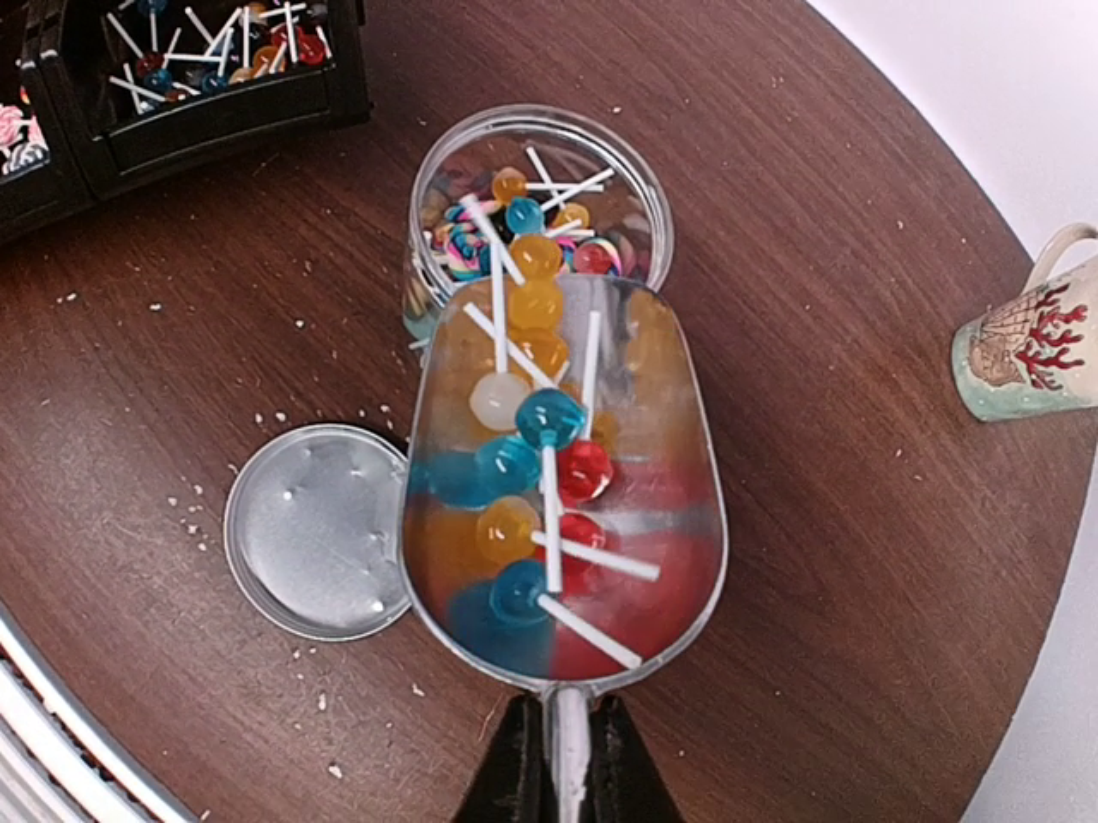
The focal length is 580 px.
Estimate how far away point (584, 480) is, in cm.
11.5
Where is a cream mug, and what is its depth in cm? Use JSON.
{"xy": [1023, 359], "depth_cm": 28.3}
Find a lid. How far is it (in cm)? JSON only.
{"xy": [318, 498], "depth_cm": 22.3}
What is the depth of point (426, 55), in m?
0.283
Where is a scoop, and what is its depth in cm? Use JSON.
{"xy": [474, 575], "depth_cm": 10.1}
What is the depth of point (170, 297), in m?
0.222
